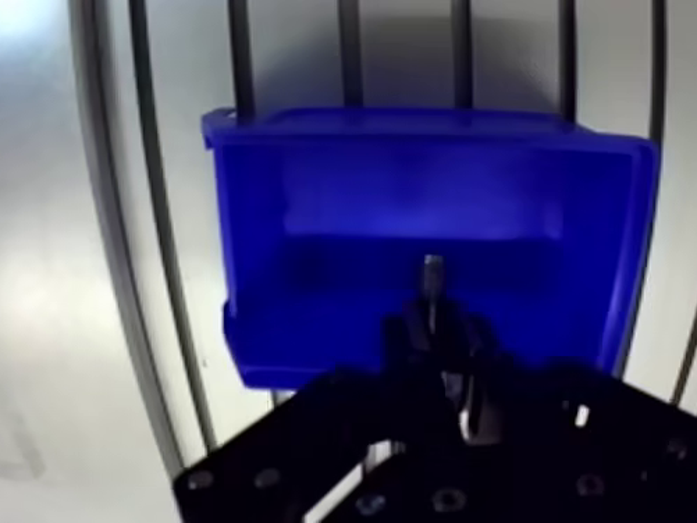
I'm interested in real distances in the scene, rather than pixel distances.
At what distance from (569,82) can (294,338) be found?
0.175m

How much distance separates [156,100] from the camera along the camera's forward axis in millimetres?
237

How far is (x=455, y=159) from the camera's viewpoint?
23.7 centimetres

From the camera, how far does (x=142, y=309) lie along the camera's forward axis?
283 mm

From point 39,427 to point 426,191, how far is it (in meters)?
0.298

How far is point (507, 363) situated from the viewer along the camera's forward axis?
0.133 metres

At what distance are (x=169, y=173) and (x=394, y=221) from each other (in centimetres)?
11.3

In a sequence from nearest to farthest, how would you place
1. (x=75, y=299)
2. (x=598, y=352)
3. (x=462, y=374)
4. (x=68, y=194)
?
(x=462, y=374) → (x=598, y=352) → (x=68, y=194) → (x=75, y=299)

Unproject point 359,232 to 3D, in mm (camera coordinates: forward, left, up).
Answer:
(255, -5, 14)

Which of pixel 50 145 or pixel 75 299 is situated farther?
pixel 75 299

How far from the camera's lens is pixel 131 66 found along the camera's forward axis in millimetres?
231

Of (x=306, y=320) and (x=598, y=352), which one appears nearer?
(x=598, y=352)

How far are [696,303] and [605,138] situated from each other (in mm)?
163

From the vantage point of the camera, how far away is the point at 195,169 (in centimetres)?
24.9

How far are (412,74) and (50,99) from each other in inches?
6.93

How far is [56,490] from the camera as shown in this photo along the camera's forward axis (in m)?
0.339

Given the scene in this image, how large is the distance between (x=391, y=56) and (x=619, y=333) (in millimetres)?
152

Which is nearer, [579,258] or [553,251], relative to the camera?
[579,258]

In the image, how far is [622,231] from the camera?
0.587ft

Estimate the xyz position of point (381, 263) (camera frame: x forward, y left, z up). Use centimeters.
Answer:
(25.8, -1.6, -0.1)

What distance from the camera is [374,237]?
255 mm

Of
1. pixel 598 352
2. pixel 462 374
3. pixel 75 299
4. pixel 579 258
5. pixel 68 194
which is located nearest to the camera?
pixel 462 374

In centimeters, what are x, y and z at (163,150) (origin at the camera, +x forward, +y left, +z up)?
(24.7, 9.0, 5.4)
